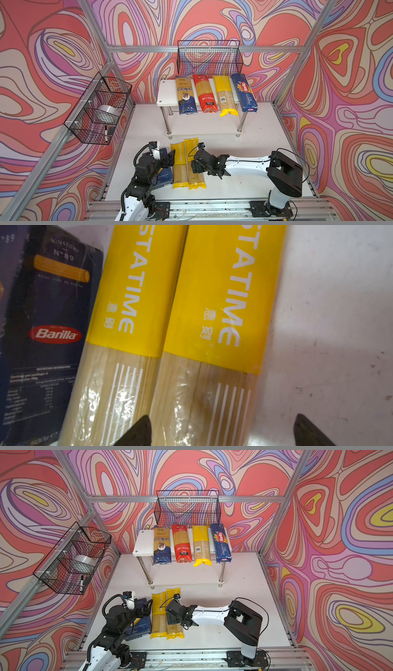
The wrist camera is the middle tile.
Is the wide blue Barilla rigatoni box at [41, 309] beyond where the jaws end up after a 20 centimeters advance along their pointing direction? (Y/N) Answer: N
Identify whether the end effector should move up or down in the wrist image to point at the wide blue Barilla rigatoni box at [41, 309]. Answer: Up
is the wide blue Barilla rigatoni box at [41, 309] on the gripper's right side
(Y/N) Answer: N
